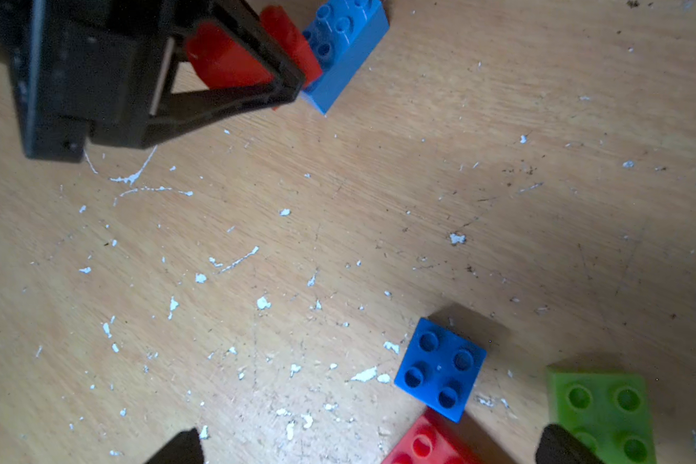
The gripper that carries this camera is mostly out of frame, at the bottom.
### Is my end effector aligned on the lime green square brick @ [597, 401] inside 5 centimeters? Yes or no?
no

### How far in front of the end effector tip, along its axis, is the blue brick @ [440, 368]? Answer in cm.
~5.4 centimeters

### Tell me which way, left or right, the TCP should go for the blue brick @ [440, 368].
right

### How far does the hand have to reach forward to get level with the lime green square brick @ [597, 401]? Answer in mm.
~35 millimeters

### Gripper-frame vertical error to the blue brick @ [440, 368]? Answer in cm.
down: 2.6 centimeters

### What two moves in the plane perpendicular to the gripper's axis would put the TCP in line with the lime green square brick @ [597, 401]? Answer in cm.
right: 9.1 centimeters; down: 2.3 centimeters

